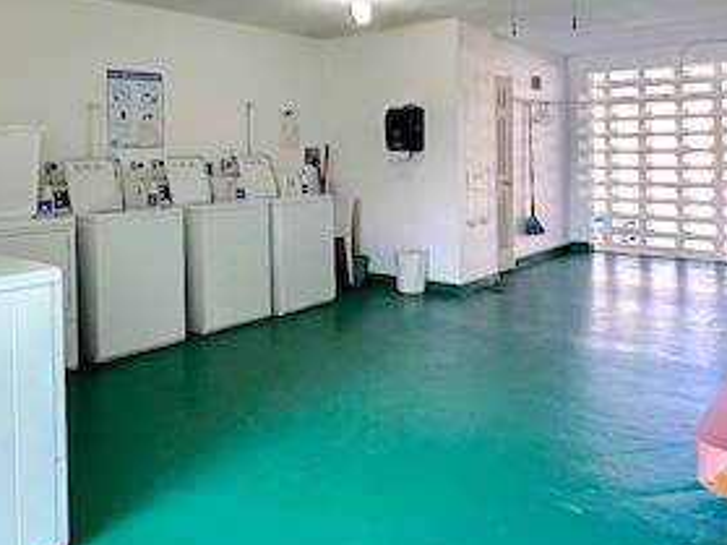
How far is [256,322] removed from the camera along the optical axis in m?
5.11

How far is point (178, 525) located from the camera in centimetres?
244

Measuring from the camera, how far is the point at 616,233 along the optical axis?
26.4ft

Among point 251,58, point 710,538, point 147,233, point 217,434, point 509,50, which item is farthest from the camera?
point 509,50

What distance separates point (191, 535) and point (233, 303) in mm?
2657

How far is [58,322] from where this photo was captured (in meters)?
2.11

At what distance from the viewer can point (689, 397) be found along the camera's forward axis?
3656mm

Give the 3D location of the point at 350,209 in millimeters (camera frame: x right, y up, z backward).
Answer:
(-144, 641, -6454)

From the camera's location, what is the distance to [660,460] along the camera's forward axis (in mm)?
2975

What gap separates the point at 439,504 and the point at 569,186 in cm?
625

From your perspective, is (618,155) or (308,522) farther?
(618,155)

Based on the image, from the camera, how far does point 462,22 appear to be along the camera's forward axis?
18.2 ft

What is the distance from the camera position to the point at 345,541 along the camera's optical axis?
2374 mm

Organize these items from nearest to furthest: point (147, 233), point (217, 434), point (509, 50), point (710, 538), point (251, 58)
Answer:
1. point (710, 538)
2. point (217, 434)
3. point (147, 233)
4. point (251, 58)
5. point (509, 50)

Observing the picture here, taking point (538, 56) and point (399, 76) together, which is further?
point (538, 56)

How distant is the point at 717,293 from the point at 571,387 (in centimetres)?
304

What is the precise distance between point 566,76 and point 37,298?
283 inches

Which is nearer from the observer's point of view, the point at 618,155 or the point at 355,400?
the point at 355,400

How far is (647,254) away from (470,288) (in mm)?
2942

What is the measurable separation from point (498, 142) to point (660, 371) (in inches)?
119

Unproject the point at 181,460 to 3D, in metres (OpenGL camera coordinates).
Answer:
(-0.76, -0.73, -2.90)

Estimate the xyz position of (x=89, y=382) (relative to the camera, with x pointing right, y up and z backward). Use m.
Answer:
(-1.52, -0.57, -3.83)

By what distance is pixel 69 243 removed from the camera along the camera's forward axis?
3.97 m
